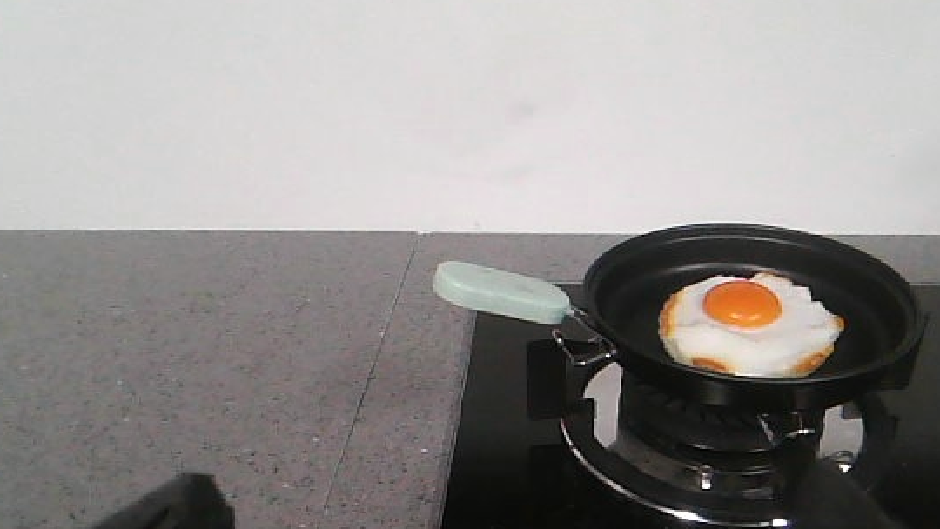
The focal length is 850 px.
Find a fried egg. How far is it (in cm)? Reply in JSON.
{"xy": [763, 324], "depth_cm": 43.2}
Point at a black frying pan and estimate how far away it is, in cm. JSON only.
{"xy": [631, 281], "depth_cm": 48.5}
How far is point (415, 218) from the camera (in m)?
0.712
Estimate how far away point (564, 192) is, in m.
0.697
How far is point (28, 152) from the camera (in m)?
0.684
